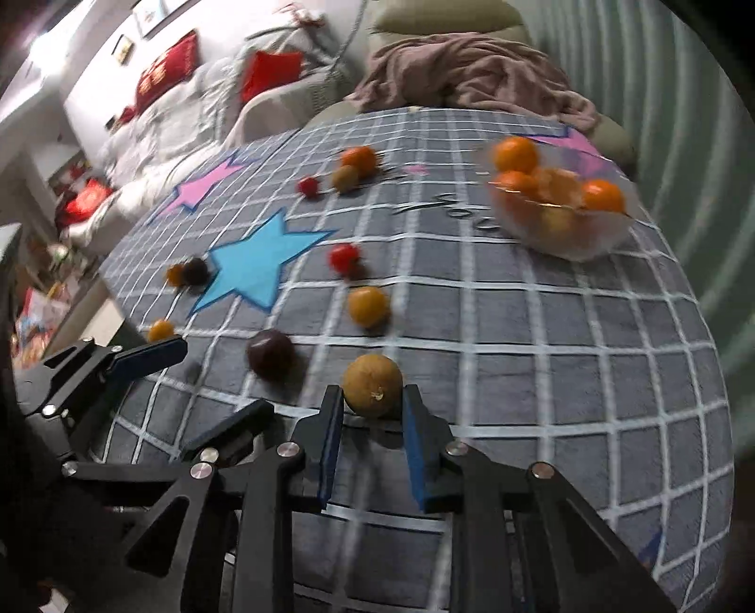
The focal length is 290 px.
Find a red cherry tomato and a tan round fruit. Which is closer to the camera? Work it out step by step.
Red cherry tomato: at (342, 258), depth ≈ 17.4 cm
Tan round fruit: at (373, 382), depth ≈ 11.1 cm
Comparison: 11.1 < 17.4
Answer: tan round fruit
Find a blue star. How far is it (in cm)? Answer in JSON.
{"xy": [247, 264], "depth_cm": 21.7}
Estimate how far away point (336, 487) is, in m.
0.11
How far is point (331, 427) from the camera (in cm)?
9.0
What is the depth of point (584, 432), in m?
0.10
